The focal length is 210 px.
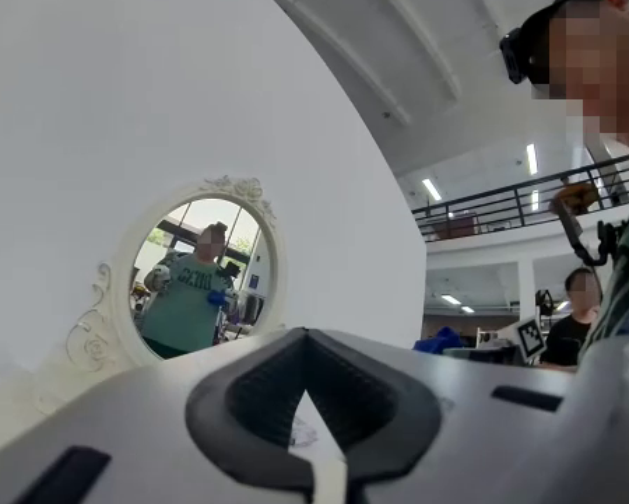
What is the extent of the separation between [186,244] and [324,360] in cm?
65.7

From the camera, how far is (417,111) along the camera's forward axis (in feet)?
13.087

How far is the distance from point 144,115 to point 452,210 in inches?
187.16

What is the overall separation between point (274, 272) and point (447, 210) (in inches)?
161.84

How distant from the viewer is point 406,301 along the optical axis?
1.506 meters

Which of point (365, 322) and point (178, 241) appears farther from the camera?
point (365, 322)

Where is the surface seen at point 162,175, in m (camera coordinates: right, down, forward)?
(-0.477, -0.230, 0.544)

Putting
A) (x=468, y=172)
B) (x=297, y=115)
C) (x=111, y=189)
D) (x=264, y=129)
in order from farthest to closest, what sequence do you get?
(x=468, y=172)
(x=297, y=115)
(x=264, y=129)
(x=111, y=189)

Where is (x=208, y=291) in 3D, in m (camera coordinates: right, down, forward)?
(-0.341, 0.136, 0.644)

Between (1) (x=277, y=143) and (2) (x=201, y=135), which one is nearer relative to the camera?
(2) (x=201, y=135)

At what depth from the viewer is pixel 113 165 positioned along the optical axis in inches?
17.40

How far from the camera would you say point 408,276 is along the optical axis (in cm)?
157.6

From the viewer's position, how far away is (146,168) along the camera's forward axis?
508 millimetres

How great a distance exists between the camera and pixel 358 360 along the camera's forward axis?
0.270ft

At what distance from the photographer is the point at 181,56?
0.549m

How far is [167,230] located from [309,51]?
1.482 metres

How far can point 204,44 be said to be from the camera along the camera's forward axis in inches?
24.06

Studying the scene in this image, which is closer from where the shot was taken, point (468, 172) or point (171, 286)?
point (171, 286)

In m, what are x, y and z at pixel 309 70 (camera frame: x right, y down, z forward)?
(-0.019, -1.140, 1.052)

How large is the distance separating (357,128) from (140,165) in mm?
1322

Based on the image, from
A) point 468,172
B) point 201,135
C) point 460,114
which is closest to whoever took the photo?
point 201,135

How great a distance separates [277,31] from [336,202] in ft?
3.893

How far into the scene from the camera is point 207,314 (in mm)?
632
